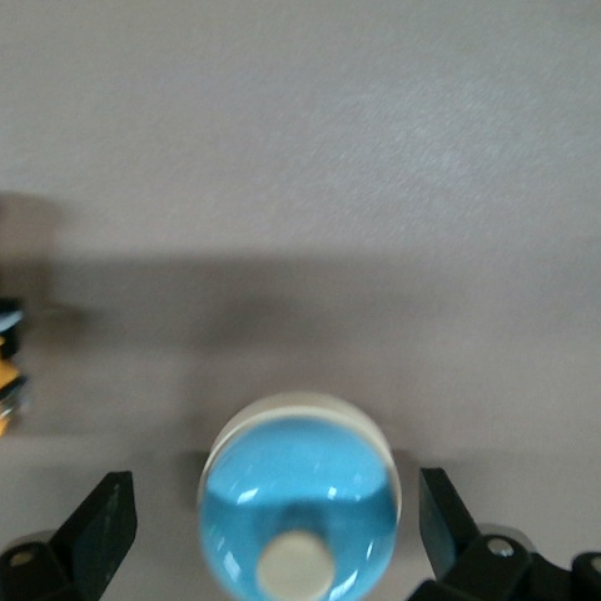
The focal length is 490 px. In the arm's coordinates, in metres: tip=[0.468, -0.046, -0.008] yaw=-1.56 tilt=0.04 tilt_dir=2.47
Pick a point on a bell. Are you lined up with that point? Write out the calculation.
Bell: pixel (299, 495)
Where the gripper would land: (276, 478)
Error right in the image ≈ 0.009 m
Error up in the image ≈ 0.014 m (measured in the arm's xy plane; from this camera angle, the point appears below the landing spot)
Image right, in the arm's axes = (cos(yaw), sin(yaw)) = (cos(-1.56), sin(-1.56)) = (0.011, -1.000)
Image up, in the arm's axes = (-sin(yaw), cos(yaw)) = (1.000, 0.011)
Move = error right · image right + error up · image up = 0.009 · (0.011, -1.000) + 0.014 · (1.000, 0.011) = (0.014, -0.009) m
Target = tip + move = (0.468, -0.046) + (0.014, -0.009) = (0.482, -0.055) m
Length of the move = √(0.014² + (-0.009)²) = 0.017 m
Lined up (within 0.02 m)? 0.017 < 0.02, so yes
